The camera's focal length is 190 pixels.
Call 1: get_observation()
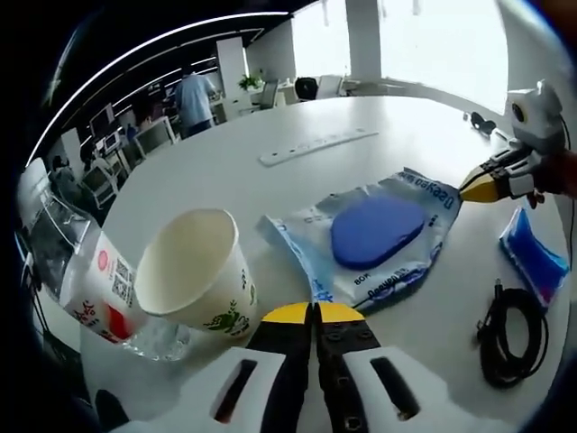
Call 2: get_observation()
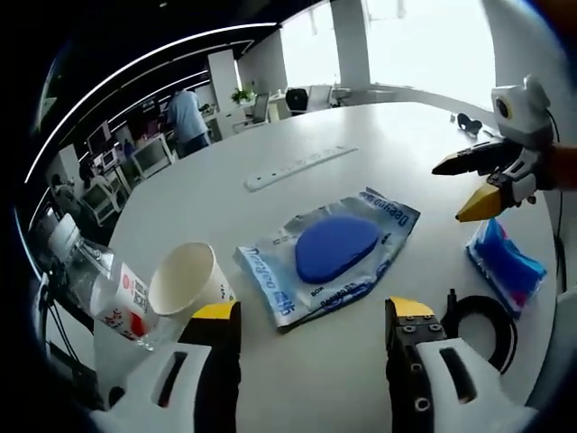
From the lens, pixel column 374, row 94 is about 189.0 centimeters away.
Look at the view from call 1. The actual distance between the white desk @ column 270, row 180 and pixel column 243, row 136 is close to 28.9 centimeters.
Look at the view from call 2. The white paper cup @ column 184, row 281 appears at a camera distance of 15.0 centimeters.
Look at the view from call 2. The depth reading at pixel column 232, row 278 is 21.5 centimeters.
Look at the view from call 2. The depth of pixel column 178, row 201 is 39.0 centimeters.
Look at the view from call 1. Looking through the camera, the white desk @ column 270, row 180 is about 28.3 centimeters away.
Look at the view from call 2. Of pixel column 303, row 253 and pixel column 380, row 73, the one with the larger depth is pixel column 380, row 73.
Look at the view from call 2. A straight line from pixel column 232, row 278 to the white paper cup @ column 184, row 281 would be 7.0 centimeters long.
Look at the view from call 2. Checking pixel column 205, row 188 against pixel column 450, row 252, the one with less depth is pixel column 450, row 252.
